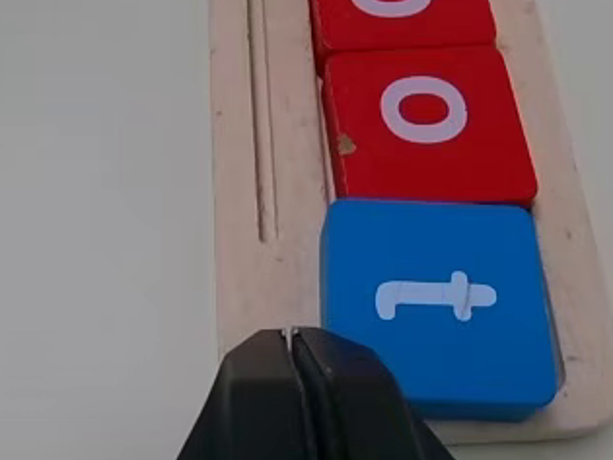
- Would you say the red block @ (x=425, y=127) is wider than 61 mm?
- no
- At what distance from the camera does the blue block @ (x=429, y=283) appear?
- 120 mm
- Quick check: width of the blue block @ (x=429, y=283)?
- 35 mm
